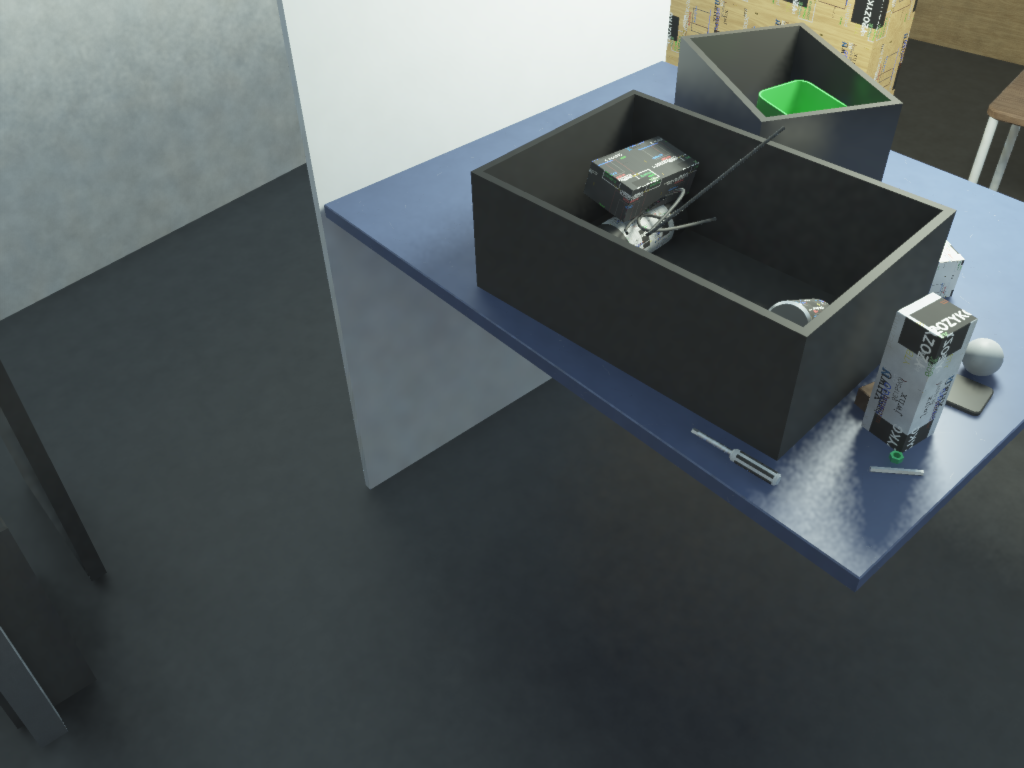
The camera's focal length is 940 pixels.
1. Let me know whether the box near (639, 177) is farther from the camera than 87 centimetres. (yes/no)
Yes.
2. Let me know whether the ball near (983, 357) is farther from the camera than 83 centimetres. (yes/no)
Yes.
3. Let me know whether point (809, 393) is farther from the camera than 300 centimetres. (yes/no)
No.
4. Let me know whether point (809, 159) is farther from the camera than 310 centimetres. (yes/no)
No.
5. Let me know whether point (487, 119) is farther from the camera than 100 centimetres. (yes/no)
Yes.
6. Let me know whether point (877, 339) is farther from the camera than 90 centimetres. (yes/no)
Yes.
7. Is point (107, 532) in front of point (591, 212), as seen from the camera? (yes/no)
No.
